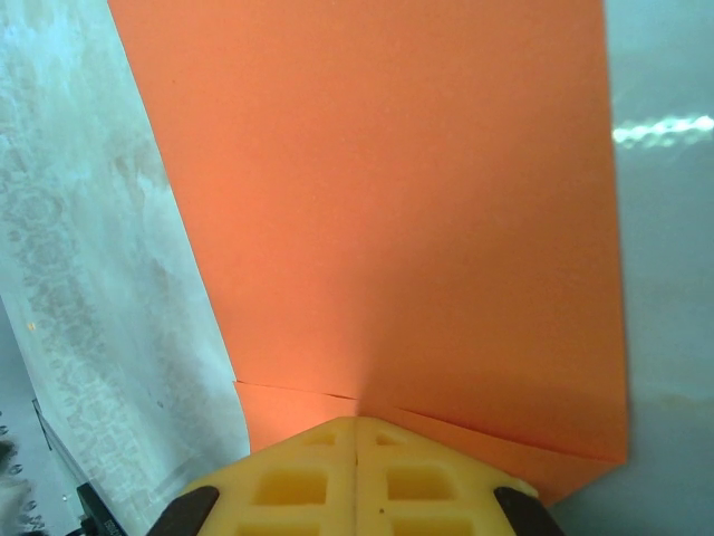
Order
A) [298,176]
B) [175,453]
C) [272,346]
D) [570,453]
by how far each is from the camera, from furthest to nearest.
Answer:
[175,453] > [272,346] > [298,176] > [570,453]

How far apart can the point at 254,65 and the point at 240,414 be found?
3.93 inches

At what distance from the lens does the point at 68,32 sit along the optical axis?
14.2 cm

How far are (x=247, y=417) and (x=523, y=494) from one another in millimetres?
89

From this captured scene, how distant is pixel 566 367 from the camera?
58 mm

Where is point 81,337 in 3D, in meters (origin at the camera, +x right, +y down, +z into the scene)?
(-0.162, 0.038, 0.255)

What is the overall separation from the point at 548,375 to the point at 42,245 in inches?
11.51

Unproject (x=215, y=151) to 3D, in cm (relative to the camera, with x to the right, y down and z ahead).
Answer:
(-3.3, -2.8, 10.1)

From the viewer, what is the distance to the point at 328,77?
7.3 cm

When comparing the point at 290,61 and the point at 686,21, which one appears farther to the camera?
the point at 290,61

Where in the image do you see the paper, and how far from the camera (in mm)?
(391,201), 71 mm

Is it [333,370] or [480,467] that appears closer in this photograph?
[480,467]

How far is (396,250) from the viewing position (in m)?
0.07

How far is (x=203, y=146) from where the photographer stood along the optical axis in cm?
10.4

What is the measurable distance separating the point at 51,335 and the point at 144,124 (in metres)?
0.28

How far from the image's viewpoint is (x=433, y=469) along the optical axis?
7.0cm

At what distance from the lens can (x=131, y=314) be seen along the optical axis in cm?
18.0

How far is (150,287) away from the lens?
15.7cm
